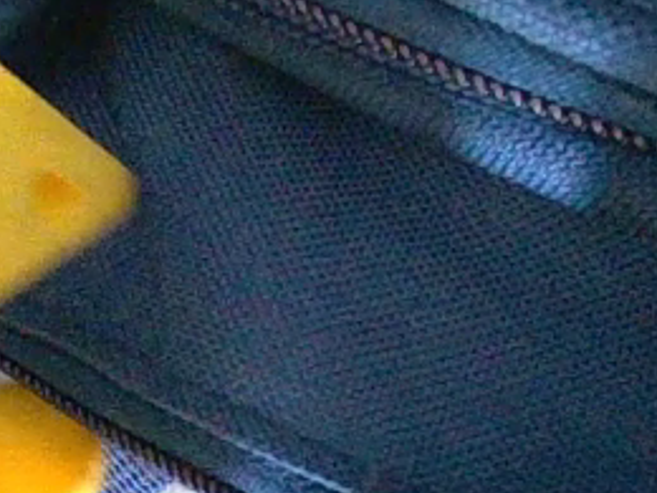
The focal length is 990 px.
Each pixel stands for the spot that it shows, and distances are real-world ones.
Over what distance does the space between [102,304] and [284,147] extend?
0.088 ft

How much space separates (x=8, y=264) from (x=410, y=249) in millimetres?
41

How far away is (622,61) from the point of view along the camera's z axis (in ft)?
0.28

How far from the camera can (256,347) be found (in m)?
0.10

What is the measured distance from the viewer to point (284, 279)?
10.2 cm

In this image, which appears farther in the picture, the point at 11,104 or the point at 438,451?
the point at 438,451

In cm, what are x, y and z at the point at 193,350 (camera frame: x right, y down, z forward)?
(-1.4, 1.1, 10.5)

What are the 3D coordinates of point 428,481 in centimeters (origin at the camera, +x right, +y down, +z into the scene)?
(1.0, 2.4, 10.0)

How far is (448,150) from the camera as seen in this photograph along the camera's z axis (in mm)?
97

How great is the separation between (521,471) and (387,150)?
0.114 ft

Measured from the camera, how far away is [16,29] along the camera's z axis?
10.7cm

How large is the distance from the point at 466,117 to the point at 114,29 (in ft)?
0.13

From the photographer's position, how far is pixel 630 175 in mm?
91

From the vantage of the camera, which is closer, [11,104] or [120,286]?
[11,104]

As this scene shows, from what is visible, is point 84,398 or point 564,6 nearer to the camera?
point 564,6

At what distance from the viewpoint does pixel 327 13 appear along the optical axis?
0.09 meters

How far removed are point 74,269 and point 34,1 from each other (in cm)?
2.9

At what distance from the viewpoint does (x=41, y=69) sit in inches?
4.33

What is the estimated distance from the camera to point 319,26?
0.311ft

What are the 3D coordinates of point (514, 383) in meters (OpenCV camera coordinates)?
(0.018, 0.013, 0.096)

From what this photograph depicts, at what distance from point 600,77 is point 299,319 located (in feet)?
0.12
